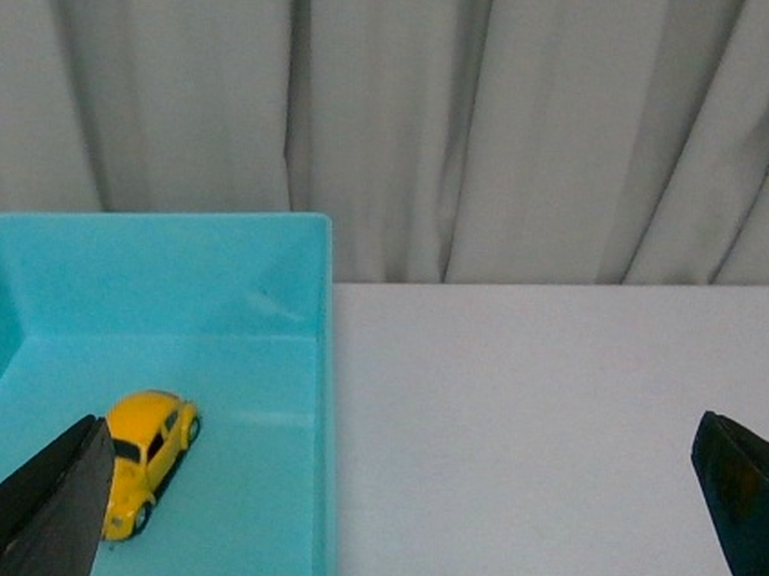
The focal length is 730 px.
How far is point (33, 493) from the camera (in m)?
0.08
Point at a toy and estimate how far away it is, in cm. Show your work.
Pixel: (153, 422)
Endpoints: (150, 516), (154, 389)
Span in the image = √((154 - 150)² + (516 - 389)²) = 127 px
Real span ≈ 6.8 cm
Distance from the camera = focal length · real span / span in the image = 730 · 6.8 / 127 = 39.1 cm
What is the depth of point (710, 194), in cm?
54.4
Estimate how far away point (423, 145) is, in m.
0.52
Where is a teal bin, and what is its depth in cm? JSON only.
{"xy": [57, 314], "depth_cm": 53.9}
